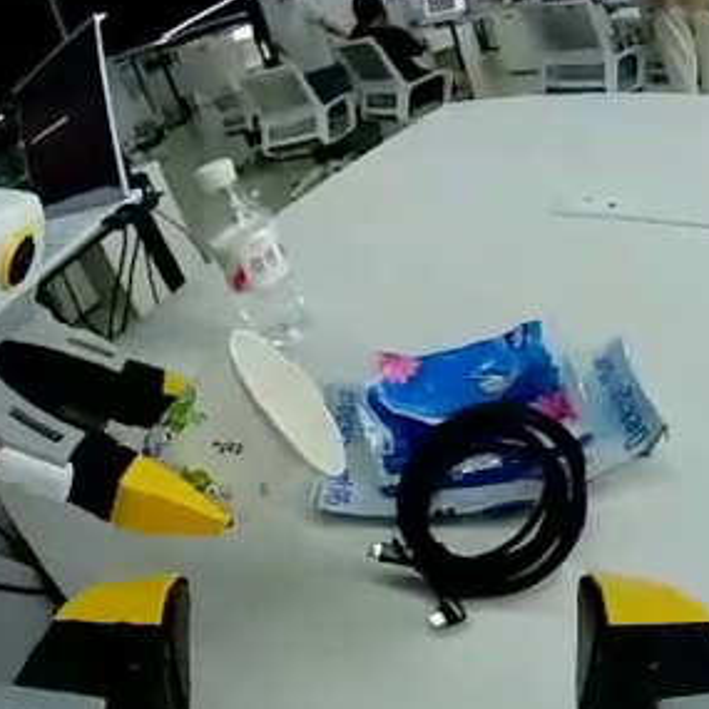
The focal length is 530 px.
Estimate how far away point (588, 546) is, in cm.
23.6
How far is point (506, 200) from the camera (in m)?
0.596
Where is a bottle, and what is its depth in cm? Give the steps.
Location: (247, 245)
Endpoints: (220, 263), (279, 241)
Apparent size = √((279 - 220)² + (263 - 241)²) = 63 px
True size ≈ 5.2 cm
Distance from the camera = focal length × true size / apparent size = 530 × 5.2 / 63 = 43.7 cm
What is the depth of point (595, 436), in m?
0.274
